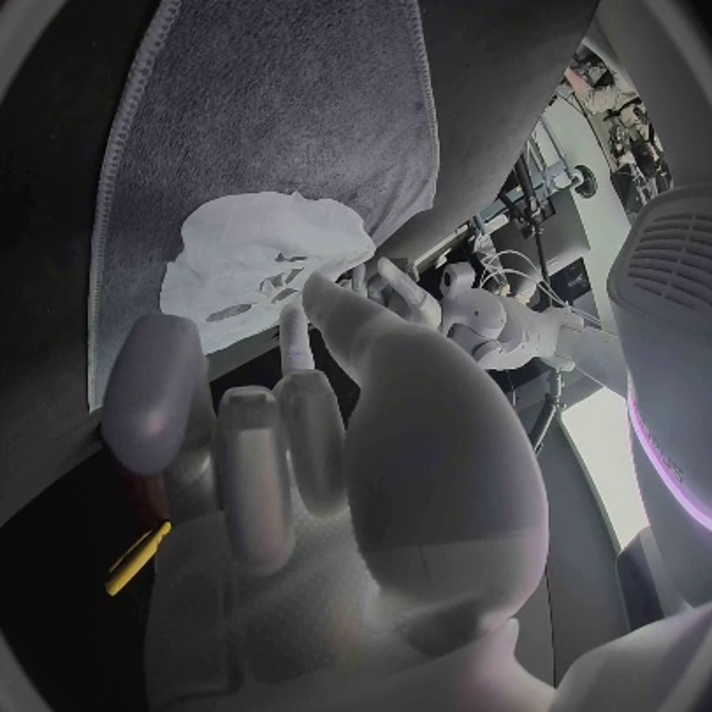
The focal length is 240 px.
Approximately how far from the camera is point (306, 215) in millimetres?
160

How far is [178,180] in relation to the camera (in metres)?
0.07

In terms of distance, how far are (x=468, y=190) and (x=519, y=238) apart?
100.9cm

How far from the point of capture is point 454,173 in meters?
0.25

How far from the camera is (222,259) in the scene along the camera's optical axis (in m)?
0.14

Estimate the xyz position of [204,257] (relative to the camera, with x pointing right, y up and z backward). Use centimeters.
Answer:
(-9.1, 4.9, -12.1)

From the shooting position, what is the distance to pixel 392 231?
0.32 meters

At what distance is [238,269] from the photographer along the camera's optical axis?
160 mm

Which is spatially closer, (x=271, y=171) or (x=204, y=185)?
(x=204, y=185)

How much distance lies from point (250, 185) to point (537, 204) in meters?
0.87

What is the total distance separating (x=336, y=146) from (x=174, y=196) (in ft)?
0.29

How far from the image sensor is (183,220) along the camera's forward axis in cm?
8.9

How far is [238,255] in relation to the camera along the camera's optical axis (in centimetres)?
14.5

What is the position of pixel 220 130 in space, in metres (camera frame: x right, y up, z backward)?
(-0.052, 0.070, -0.067)

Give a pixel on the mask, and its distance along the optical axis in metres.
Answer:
(259,254), 0.163 metres

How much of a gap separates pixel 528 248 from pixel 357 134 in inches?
52.19

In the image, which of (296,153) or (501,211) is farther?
(501,211)

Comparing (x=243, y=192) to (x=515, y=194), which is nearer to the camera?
(x=243, y=192)
